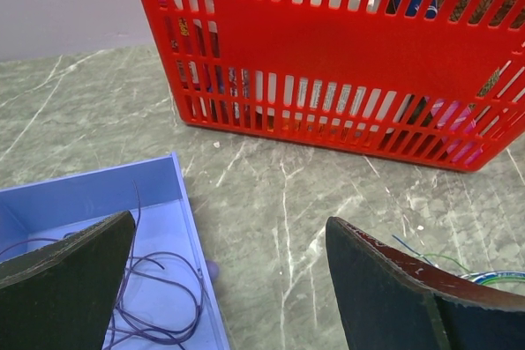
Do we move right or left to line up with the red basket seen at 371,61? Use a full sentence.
From the hand's current position, the red basket seen at 371,61 is to the right.
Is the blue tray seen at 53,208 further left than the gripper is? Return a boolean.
true
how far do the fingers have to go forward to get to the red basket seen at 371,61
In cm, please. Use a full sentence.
To be level with the red basket seen at 371,61, the gripper must still advance 21.3cm.
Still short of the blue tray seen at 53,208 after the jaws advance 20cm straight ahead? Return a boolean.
false
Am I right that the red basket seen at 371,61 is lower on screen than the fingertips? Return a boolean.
False.
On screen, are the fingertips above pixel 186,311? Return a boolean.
True.
